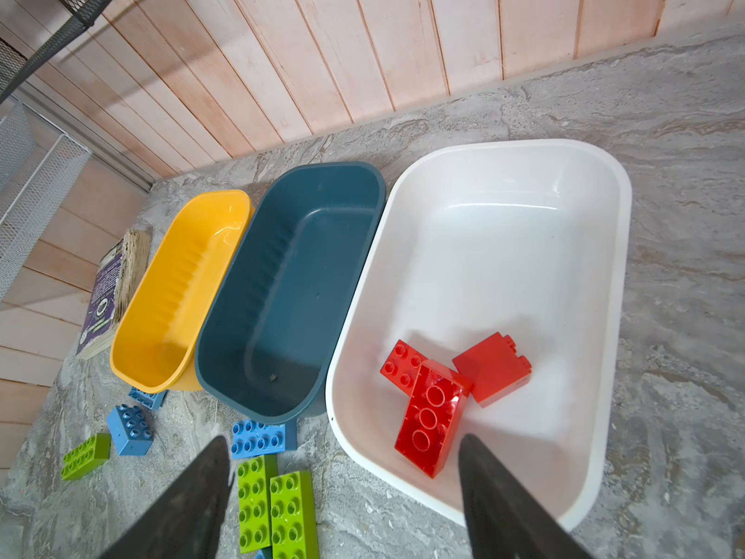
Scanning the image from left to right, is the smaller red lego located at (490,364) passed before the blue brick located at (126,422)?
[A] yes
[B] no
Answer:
[B]
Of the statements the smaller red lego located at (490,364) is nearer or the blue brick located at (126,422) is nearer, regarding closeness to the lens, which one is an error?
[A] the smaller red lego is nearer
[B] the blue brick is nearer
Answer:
[B]
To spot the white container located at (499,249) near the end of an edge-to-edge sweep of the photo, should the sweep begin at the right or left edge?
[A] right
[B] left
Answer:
[B]
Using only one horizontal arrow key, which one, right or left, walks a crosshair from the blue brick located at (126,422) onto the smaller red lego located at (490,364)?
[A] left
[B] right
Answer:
[B]
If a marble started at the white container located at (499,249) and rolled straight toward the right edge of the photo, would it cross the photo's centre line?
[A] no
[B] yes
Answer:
[A]
